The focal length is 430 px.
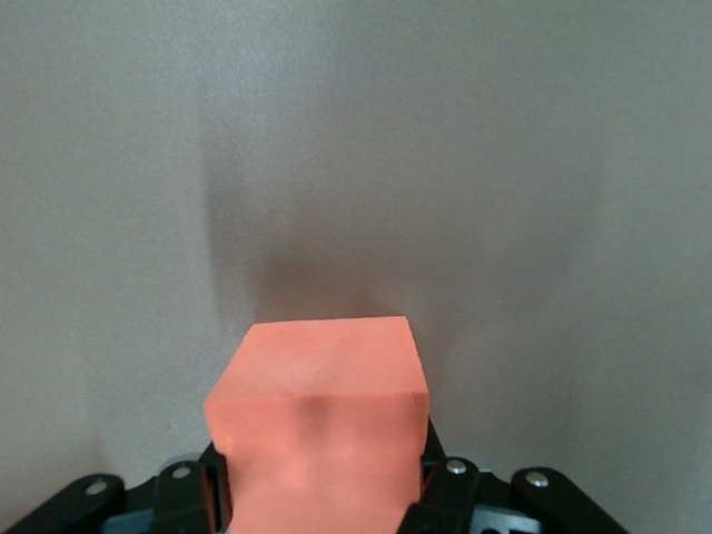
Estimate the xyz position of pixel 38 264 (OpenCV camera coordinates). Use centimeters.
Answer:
(-12.2, -0.2, 16.2)

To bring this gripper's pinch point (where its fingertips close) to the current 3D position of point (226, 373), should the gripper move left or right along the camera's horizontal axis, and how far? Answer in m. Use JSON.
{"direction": "left", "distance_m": 0.029}

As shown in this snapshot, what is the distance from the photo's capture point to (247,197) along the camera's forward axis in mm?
159

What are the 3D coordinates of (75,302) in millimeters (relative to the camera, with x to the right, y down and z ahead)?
(-110, 13, 166)

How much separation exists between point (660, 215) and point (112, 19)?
0.692ft

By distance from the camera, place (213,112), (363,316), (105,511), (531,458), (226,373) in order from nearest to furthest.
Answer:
(105,511)
(226,373)
(213,112)
(363,316)
(531,458)

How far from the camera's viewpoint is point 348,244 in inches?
6.49

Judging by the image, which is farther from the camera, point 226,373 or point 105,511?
point 226,373

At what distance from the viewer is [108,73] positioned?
5.77 inches

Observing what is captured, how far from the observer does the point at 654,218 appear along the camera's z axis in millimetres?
167

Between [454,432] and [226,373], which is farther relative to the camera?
[454,432]

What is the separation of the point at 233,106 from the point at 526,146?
10.7 centimetres

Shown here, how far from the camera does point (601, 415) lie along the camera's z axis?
0.188m

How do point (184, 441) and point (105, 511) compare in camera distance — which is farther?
point (184, 441)

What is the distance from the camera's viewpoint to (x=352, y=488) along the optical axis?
0.118 metres

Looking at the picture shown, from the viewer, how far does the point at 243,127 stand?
153 mm

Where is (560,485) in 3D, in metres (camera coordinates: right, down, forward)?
(0.048, 0.052, 0.102)

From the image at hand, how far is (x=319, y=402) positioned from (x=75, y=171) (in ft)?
0.404

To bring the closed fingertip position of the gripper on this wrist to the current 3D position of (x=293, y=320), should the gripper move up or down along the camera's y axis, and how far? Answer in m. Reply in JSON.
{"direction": "up", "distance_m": 0.039}

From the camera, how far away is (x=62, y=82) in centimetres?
14.7

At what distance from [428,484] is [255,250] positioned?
0.101 metres

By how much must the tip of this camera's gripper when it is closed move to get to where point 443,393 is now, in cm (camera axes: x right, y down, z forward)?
(4.7, -0.7, 1.8)

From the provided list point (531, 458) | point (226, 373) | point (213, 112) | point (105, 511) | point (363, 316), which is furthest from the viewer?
point (531, 458)

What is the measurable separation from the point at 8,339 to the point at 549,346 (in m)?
0.218

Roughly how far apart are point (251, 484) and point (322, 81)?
5.12 inches

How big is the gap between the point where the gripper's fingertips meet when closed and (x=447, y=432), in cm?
5.6

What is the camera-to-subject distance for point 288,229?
6.39 inches
